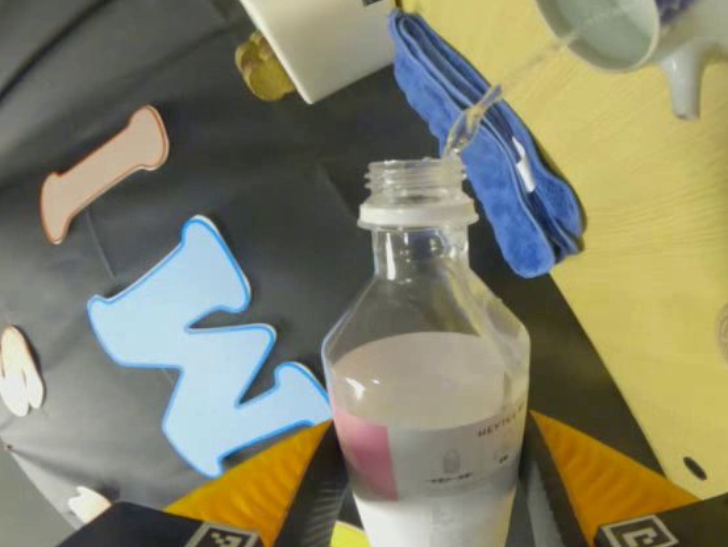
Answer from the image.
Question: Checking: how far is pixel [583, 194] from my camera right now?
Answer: It's about 352 mm away.

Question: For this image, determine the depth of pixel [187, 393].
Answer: Around 569 mm.

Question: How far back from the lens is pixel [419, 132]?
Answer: I'd estimate 541 mm.

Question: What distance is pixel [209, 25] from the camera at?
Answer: Around 528 mm.

